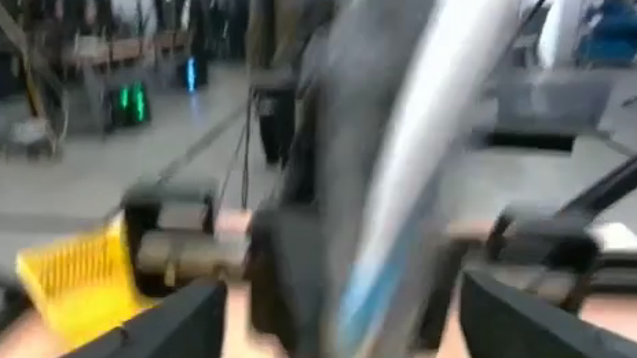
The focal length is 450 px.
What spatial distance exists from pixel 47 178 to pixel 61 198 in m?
0.517

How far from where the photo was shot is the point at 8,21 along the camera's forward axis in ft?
12.424

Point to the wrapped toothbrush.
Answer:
(406, 163)

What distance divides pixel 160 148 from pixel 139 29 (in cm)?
156.0

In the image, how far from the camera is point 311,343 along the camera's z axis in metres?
0.123

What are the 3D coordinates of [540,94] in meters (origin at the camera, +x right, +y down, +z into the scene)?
(0.449, -0.170, 0.934)

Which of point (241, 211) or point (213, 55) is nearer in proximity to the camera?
point (241, 211)

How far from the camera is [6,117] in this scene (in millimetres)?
4098

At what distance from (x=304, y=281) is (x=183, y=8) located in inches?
212.17

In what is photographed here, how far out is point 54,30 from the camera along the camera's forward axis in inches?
159.78

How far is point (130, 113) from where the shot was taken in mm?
4509

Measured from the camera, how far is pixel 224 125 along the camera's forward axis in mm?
4636

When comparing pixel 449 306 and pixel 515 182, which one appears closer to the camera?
pixel 449 306

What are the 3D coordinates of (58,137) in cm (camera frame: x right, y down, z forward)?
(-246.9, -39.8, 413.9)

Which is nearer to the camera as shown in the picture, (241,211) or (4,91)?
(241,211)

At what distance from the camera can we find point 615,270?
0.494 metres

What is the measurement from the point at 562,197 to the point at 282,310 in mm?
2934

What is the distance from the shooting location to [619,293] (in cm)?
47.5
